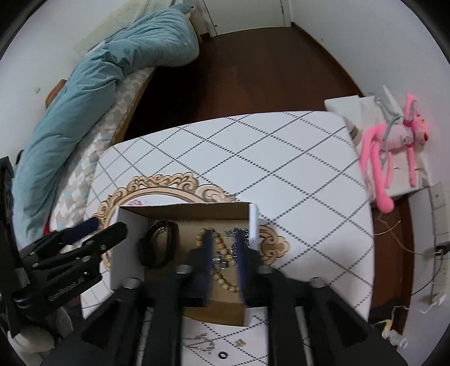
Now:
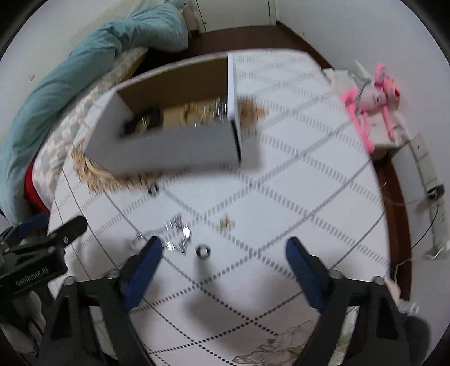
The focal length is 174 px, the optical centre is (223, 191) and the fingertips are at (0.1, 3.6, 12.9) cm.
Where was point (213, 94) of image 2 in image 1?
[233, 218]
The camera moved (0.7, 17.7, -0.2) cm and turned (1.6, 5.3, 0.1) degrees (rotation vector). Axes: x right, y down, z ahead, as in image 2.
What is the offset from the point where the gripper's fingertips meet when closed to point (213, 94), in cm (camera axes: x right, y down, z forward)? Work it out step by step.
Match in image 1: (233, 218)
Lens distortion: too large to triangulate
Estimated depth ≈ 21.8 cm
Right of the camera ≈ -1.5 cm
Down from the camera ≈ -13.7 cm
From the fingertips = (right, down, depth) - fingertips = (-1.5, -13.7, 21.8) - (0.1, 3.6, 12.9) = (-1.6, -17.3, 8.9) cm
Between the fingers? no
